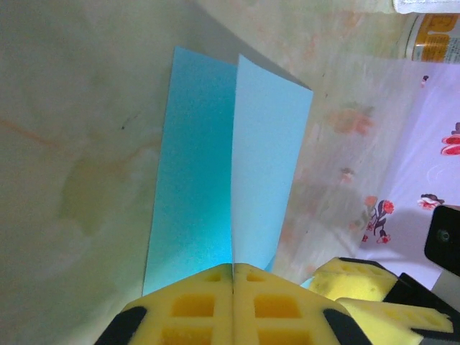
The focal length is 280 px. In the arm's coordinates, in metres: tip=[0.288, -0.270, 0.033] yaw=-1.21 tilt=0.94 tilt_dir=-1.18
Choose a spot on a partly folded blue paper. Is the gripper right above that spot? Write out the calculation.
Partly folded blue paper: at (195, 166)
Spot straight below the gripper: (188, 236)
Offset right in the picture: about 0.005 m
Offset up in the picture: about 0.028 m
Picture right, in the arm's axes = (cos(yaw), sin(yaw)) = (cos(-1.21), sin(-1.21)) = (0.353, -0.936)
Picture up, in the arm's axes = (-sin(yaw), cos(yaw)) = (0.936, 0.353)
Move = offset right * picture right + offset up * picture up = 0.005 * (0.353, -0.936) + 0.028 * (0.936, 0.353) = (0.028, 0.005) m
Target = tip + move = (0.288, -0.270) + (0.028, 0.005) = (0.316, -0.265) m
Distance to move = sqrt(0.028^2 + 0.005^2) = 0.028 m
Lined up (within 0.02 m)? 0.028 >= 0.02, so no
